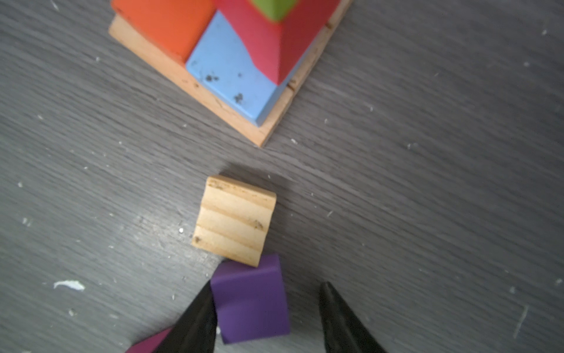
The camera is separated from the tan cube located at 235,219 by 8.2 cm.
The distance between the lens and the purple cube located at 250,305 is 8.3 cm.
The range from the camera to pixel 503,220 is 9.2 cm.
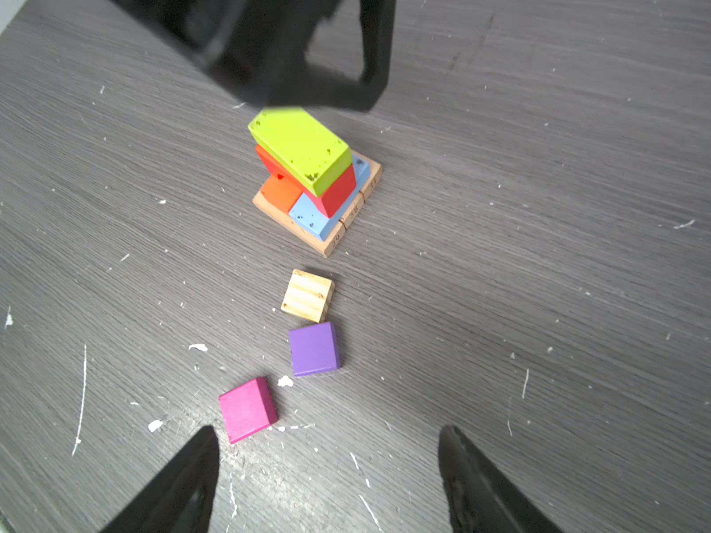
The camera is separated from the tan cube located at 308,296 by 20.8 cm.
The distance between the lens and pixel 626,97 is 23.2 cm.
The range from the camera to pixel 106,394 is 22.1 cm.
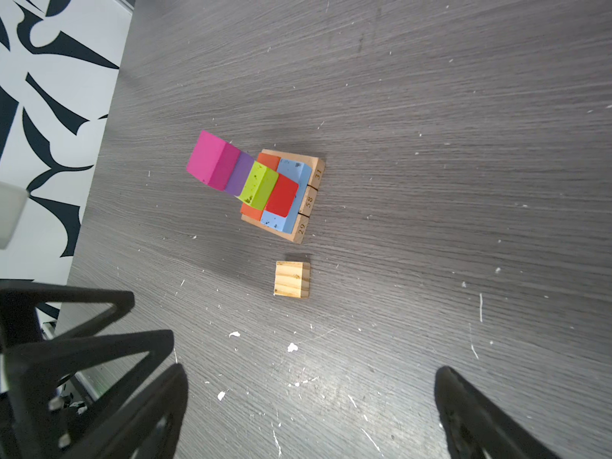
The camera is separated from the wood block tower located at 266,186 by 19.4 cm.
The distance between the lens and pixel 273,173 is 19.5 cm.
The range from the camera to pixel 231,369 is 26.9 cm.
